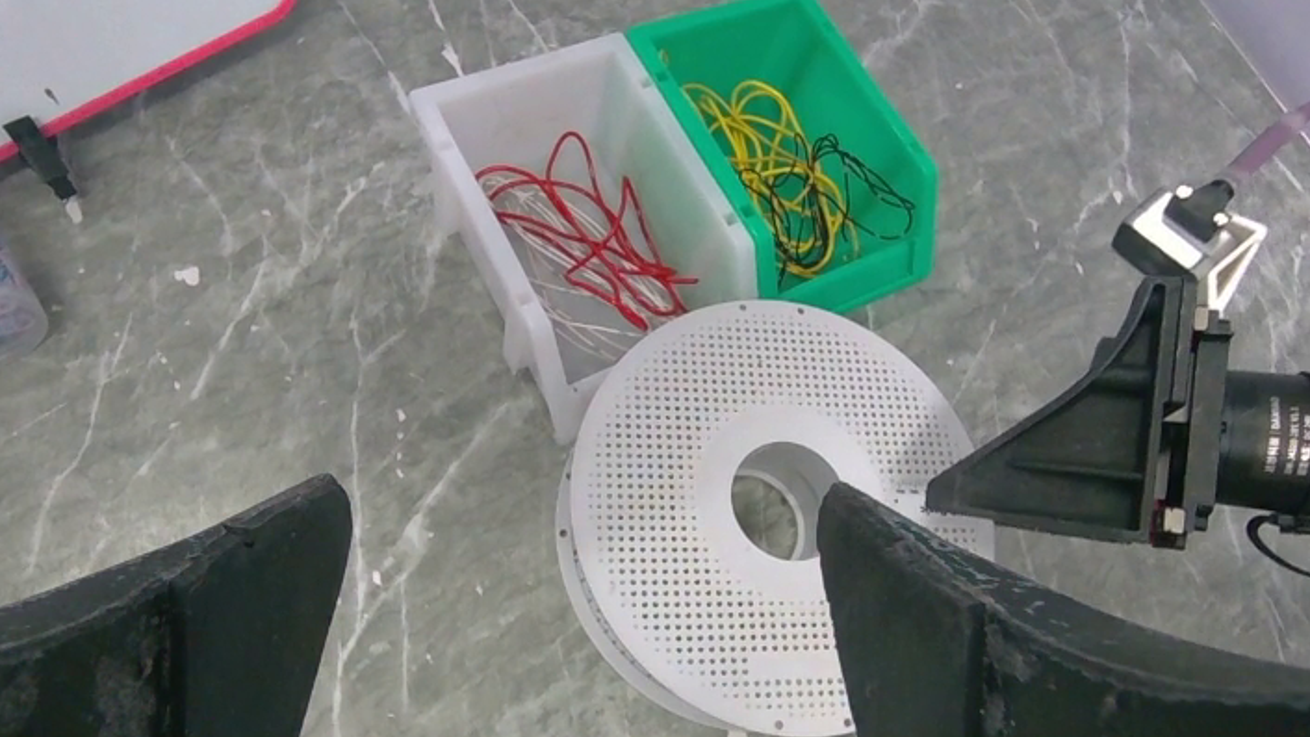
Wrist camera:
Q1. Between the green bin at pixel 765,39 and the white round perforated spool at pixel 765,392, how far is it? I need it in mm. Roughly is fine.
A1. 233 millimeters

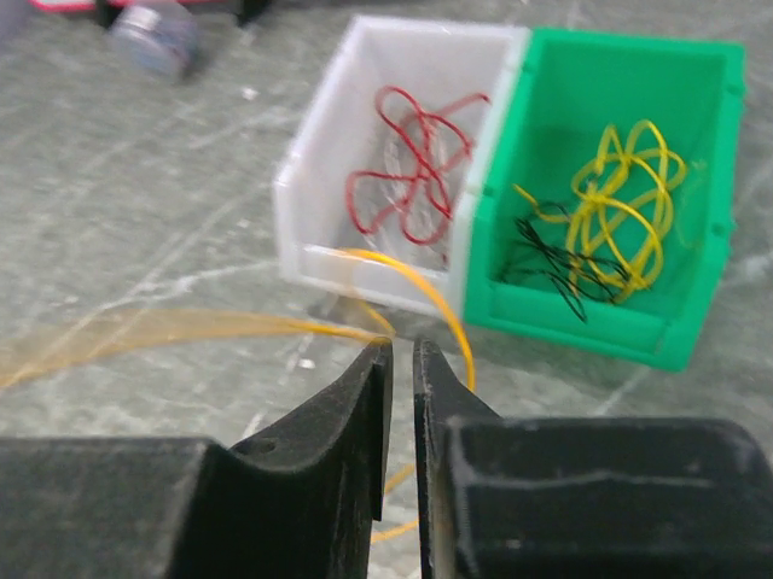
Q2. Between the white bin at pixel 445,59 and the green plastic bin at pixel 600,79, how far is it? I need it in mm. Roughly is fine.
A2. 103 millimeters

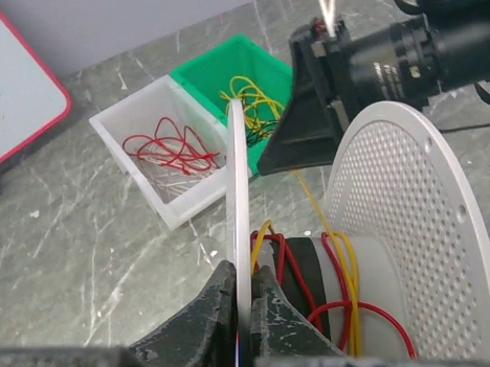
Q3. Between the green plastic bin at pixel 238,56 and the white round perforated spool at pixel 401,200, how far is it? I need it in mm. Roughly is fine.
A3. 527 millimeters

